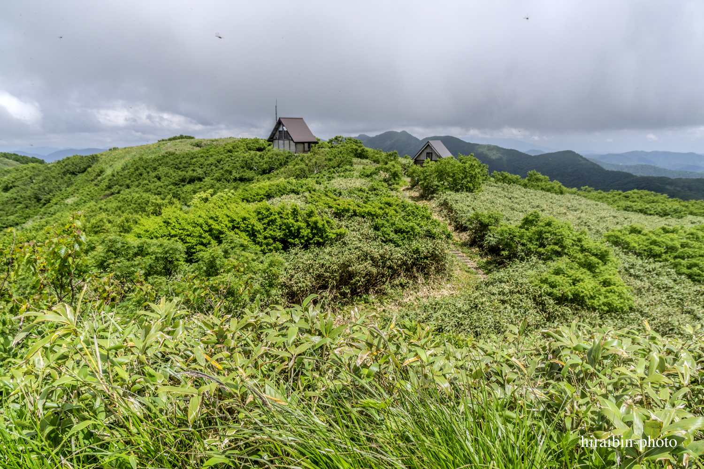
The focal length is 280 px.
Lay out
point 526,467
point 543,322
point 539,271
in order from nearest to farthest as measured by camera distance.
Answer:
point 526,467 < point 543,322 < point 539,271

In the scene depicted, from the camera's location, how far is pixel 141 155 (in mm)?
32375

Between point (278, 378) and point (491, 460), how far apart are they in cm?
98

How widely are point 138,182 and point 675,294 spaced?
33.1 meters

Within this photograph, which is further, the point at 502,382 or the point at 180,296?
the point at 180,296

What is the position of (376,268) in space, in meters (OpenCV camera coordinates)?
(0.60, 0.84, 6.84)

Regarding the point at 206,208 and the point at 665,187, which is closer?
the point at 206,208

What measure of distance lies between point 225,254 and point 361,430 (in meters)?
4.67

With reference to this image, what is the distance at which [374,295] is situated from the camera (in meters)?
6.77

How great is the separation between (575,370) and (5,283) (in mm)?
5232

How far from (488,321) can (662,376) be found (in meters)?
4.36

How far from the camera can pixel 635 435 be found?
95 centimetres

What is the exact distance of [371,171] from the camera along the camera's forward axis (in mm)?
18891

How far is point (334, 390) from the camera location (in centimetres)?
130

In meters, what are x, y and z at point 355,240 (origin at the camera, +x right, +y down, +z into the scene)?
(0.11, 0.16, 7.63)

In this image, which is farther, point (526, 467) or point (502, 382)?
point (502, 382)

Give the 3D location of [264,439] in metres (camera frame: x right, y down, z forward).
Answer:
(-0.32, 0.75, 1.01)

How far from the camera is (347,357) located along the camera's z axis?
1.46 metres

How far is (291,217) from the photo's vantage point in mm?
7758

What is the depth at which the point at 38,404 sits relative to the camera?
99 cm

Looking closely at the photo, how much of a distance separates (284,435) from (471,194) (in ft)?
55.4

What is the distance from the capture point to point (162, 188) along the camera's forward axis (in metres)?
22.4

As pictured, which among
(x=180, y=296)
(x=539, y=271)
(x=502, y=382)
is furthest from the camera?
(x=539, y=271)
